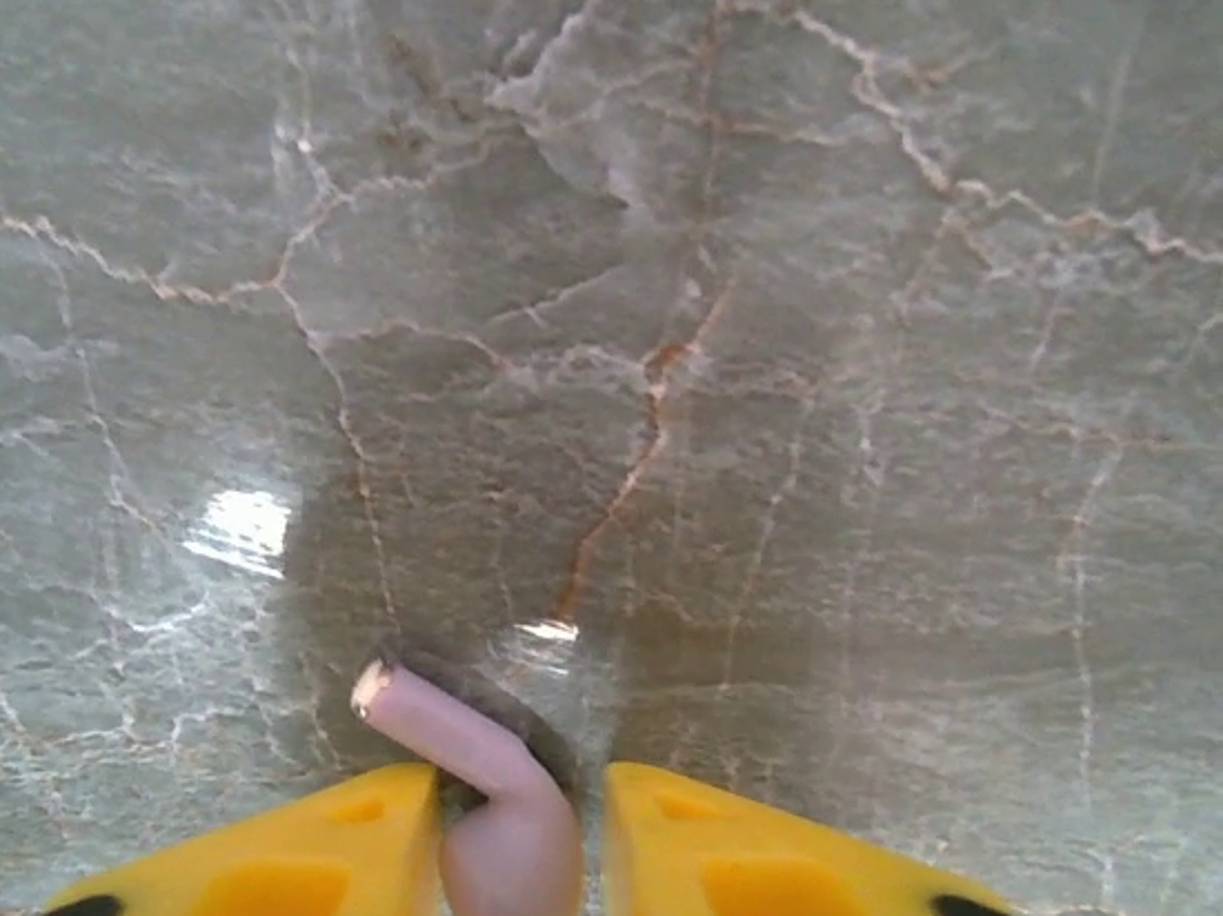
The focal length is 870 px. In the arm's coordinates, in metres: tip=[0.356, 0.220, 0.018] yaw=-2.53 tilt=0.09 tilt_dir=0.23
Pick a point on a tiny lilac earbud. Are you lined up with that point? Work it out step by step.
Tiny lilac earbud: at (514, 861)
Going straight down, the gripper lands at: (523, 802)
Offset right in the picture ≈ 0.000 m
Offset up in the picture ≈ 0.001 m
Picture right, in the arm's axes = (cos(yaw), sin(yaw)) = (cos(-2.53), sin(-2.53)) = (-0.819, -0.574)
Picture up, in the arm's axes = (-sin(yaw), cos(yaw)) = (0.574, -0.819)
Move = offset right × picture right + offset up × picture up = 0.000 × (-0.819, -0.574) + 0.001 × (0.574, -0.819) = (0.001, -0.001) m
Target = tip + move = (0.356, 0.220) + (0.001, -0.001) = (0.357, 0.219) m
Length of the move = √(0.001² + (-0.001)²) = 0.001 m
Lined up (within 0.02 m)? 0.001 < 0.02, so yes
